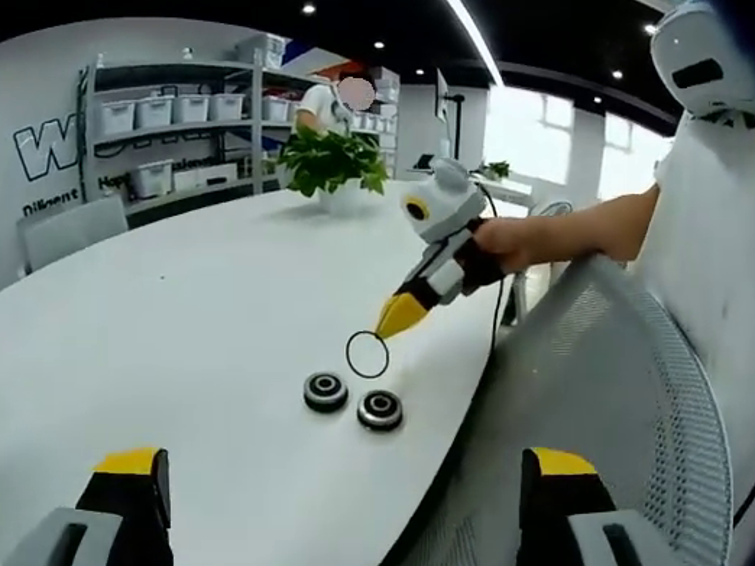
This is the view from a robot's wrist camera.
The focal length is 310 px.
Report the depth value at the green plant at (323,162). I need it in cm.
87.8 cm
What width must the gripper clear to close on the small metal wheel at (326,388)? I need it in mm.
42 mm
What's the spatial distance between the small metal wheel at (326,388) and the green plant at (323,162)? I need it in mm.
809 mm
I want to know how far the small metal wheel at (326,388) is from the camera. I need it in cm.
29.1 cm
